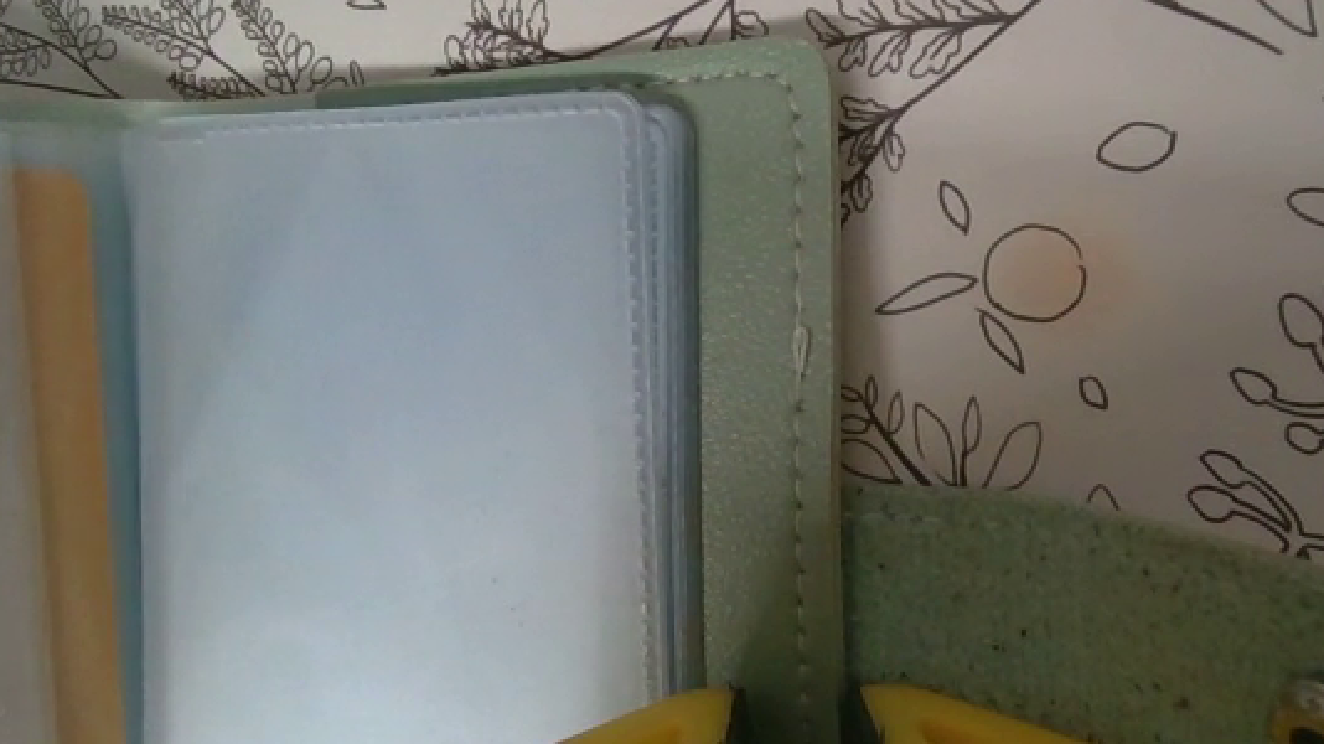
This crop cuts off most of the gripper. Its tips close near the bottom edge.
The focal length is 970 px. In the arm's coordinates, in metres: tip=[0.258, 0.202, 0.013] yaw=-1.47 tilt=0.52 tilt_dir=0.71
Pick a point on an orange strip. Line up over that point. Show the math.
Orange strip: at (58, 561)
Going straight down, the gripper lands at: (800, 730)
Error right in the picture ≈ -0.086 m
Error up in the picture ≈ 0.013 m
Picture right, in the arm's axes = (cos(yaw), sin(yaw)) = (cos(-1.47), sin(-1.47)) = (0.101, -0.995)
Picture up, in the arm's axes = (-sin(yaw), cos(yaw)) = (0.995, 0.101)
Move = error right × picture right + error up × picture up = -0.086 × (0.101, -0.995) + 0.013 × (0.995, 0.101) = (0.004, 0.087) m
Goal = tip + move = (0.258, 0.202) + (0.004, 0.087) = (0.262, 0.289) m
Distance to move = √(0.004² + 0.087²) = 0.087 m
Lined up before the move (within 0.02 m)? 0.087 ≥ 0.02, so no
